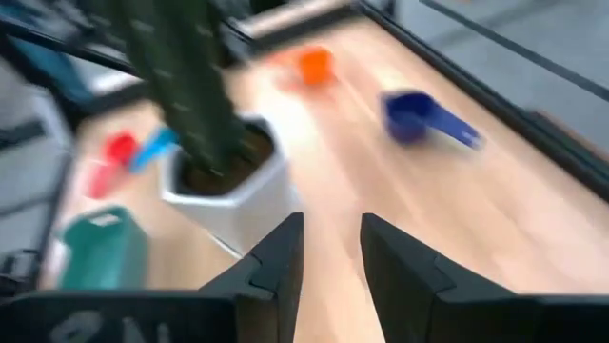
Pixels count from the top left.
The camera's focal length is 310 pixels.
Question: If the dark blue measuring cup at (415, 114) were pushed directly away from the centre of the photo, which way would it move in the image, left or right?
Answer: right

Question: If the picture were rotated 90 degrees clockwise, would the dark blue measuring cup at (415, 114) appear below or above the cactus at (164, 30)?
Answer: below

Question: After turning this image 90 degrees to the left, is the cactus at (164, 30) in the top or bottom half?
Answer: bottom

